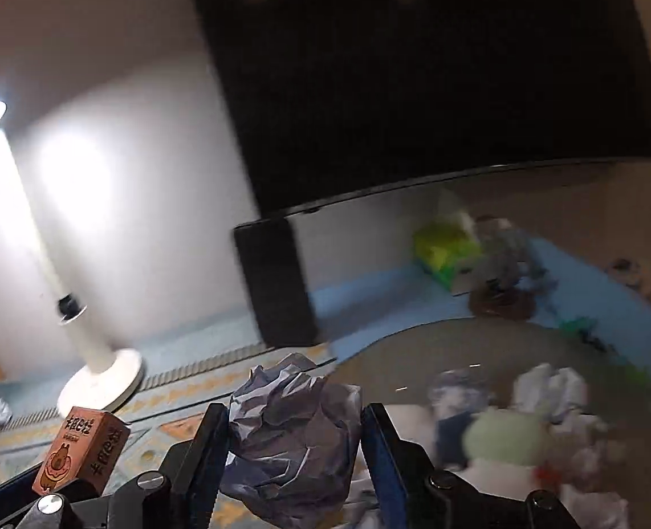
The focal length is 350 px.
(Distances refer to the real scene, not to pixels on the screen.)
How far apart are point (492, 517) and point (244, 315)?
0.49 meters

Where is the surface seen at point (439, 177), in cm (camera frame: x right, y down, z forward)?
(14.5, -11.4, 42.3)

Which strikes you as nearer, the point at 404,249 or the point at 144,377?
the point at 144,377

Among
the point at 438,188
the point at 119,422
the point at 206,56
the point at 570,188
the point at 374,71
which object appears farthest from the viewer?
the point at 570,188

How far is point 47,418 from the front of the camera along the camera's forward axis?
1.215 ft

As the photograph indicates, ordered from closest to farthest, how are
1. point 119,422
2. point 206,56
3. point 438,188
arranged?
point 119,422, point 206,56, point 438,188

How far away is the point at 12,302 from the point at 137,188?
0.32m

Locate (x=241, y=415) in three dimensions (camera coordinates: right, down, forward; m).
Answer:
(-0.027, 0.048, 0.103)

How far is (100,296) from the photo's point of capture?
467 mm

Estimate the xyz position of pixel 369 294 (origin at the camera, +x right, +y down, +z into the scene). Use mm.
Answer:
(64, 43, 506)

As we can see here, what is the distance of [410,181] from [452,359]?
0.746 feet

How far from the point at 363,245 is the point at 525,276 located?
0.26 meters

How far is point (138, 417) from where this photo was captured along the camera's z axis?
0.35 meters

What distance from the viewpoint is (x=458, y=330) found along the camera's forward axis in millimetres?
287

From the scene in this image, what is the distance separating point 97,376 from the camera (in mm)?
420

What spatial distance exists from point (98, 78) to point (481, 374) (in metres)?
0.57

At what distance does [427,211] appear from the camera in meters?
0.55

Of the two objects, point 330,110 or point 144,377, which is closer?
point 330,110

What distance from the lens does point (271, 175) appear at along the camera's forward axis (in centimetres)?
37.9

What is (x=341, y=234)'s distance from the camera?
533mm

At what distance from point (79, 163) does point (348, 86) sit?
374 millimetres

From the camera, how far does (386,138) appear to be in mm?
393
